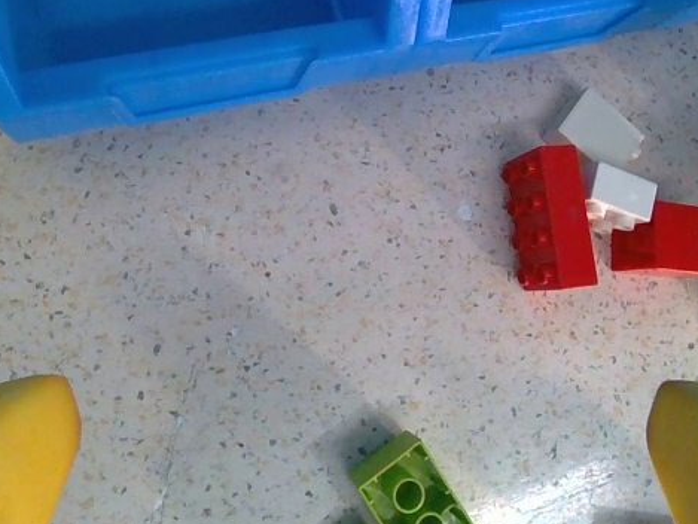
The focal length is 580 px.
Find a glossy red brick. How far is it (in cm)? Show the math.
Location: (542, 177)
Edge pixels: (537, 148), (559, 287)
Span in pixels = √((559 - 537)² + (287 - 148)²) = 141 px
True span ≈ 6.2 cm
Distance from the camera = focal length · true span / span in pixels = 580 · 6.2 / 141 = 25.5 cm
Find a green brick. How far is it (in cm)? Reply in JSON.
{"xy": [401, 483], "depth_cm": 22.8}
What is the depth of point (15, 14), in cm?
20.2
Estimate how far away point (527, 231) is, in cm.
26.7
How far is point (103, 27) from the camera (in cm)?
25.0
